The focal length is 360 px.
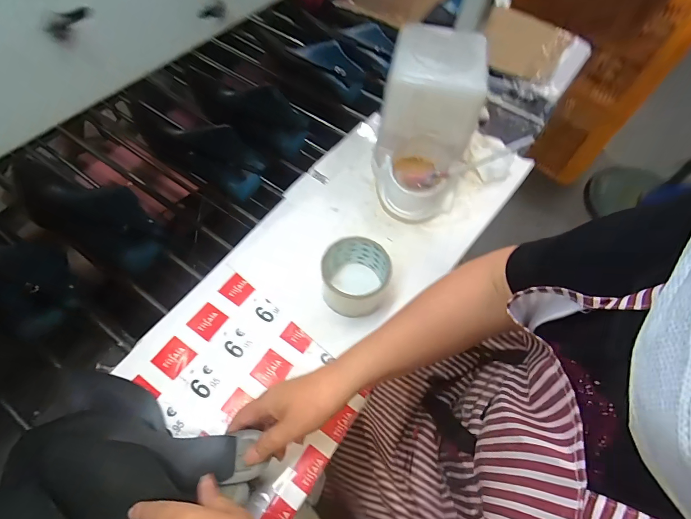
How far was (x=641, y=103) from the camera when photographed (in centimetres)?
138.7

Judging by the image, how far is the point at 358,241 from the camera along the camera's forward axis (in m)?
0.460

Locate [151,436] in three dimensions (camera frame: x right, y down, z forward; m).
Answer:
(-0.199, 0.181, 0.365)

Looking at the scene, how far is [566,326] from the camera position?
0.282m

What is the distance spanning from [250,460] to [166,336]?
0.634 ft

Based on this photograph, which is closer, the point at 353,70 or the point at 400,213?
the point at 400,213

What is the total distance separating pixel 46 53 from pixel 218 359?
32.7 centimetres

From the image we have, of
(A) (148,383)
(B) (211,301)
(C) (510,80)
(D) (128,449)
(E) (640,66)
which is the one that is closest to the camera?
(D) (128,449)

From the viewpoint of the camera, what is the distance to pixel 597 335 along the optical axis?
249 millimetres

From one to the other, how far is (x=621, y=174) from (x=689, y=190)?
1.099 ft

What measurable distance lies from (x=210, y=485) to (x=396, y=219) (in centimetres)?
40.5

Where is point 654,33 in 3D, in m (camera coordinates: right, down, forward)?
(1.000, -0.728, 1.150)

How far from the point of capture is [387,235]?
53.0cm

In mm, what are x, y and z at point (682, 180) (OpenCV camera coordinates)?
(1327, -312, 1399)

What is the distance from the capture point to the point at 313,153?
0.691m

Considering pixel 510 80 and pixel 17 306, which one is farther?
pixel 510 80

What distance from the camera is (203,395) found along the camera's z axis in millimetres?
412

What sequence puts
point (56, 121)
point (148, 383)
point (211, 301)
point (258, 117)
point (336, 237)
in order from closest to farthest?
point (56, 121) → point (148, 383) → point (211, 301) → point (336, 237) → point (258, 117)

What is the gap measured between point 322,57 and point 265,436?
72.9 centimetres

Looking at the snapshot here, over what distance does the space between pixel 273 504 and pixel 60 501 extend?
0.654 ft

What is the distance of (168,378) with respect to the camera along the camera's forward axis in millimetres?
420

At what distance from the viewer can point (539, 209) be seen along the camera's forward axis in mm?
1747

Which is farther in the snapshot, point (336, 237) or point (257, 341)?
point (336, 237)
